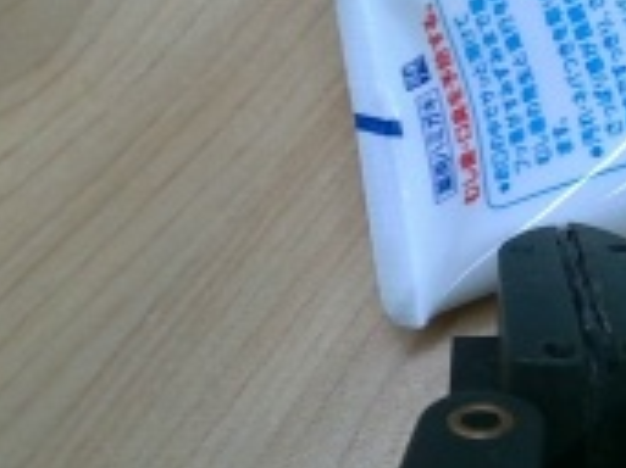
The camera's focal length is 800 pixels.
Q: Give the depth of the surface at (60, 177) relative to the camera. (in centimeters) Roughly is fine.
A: About 14 centimeters
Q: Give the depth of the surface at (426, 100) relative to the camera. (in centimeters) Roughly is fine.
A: About 12 centimeters
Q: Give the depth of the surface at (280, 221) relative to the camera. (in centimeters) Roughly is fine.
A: About 13 centimeters
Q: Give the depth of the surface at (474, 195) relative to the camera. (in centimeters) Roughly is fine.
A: About 11 centimeters
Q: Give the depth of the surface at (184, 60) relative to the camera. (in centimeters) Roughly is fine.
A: About 14 centimeters
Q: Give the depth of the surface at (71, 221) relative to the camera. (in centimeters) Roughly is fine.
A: About 13 centimeters
